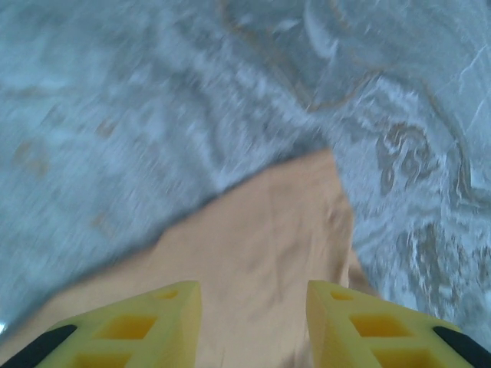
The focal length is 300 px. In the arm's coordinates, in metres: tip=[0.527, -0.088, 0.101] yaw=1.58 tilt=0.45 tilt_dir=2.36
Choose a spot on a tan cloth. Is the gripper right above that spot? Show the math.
Tan cloth: at (275, 234)
Where the gripper would land: (208, 231)
Error right in the picture: about 0.039 m
Error up in the picture: about -0.005 m
Picture right, in the arm's axes = (cos(yaw), sin(yaw)) = (cos(1.58), sin(1.58)) = (-0.009, 1.000)
Picture up, in the arm's axes = (-sin(yaw), cos(yaw)) = (-1.000, -0.009)
Move = error right * picture right + error up * picture up = 0.039 * (-0.009, 1.000) + (-0.005) * (-1.000, -0.009) = (0.005, 0.039) m
Target = tip + move = (0.527, -0.088) + (0.005, 0.039) = (0.532, -0.049) m
Distance to move = sqrt(0.005^2 + 0.039^2) = 0.039 m
Lined up (within 0.02 m)? 0.039 >= 0.02, so no
